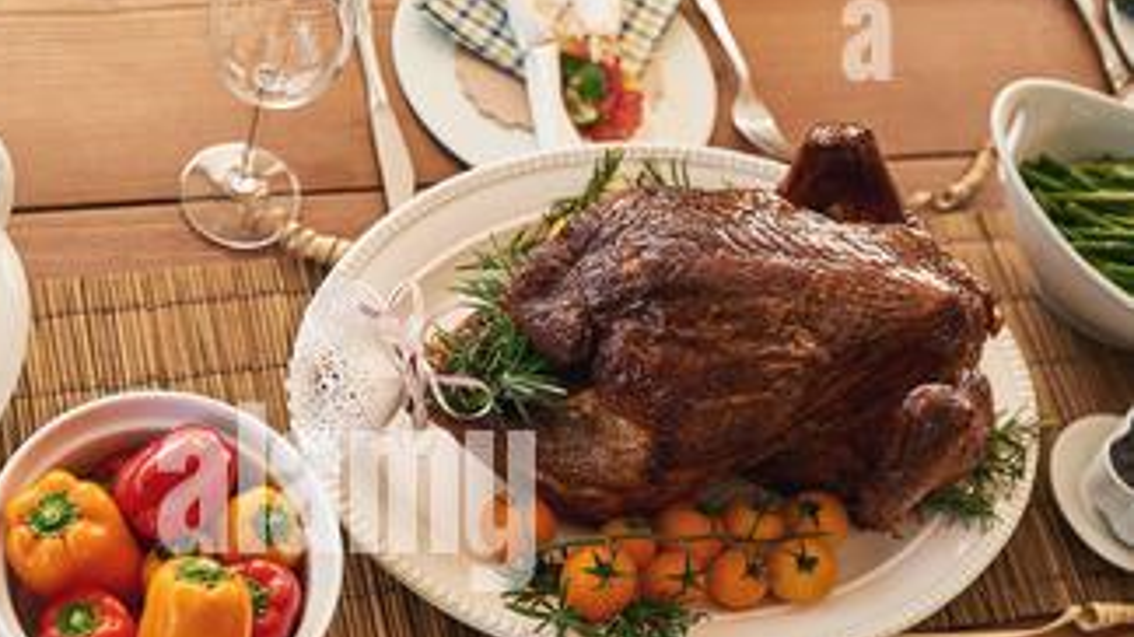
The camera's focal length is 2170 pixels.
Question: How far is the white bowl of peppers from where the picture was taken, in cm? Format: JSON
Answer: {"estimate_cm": 118}

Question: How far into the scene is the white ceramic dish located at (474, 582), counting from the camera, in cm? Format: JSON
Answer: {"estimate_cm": 126}

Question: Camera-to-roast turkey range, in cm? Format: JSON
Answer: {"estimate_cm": 124}

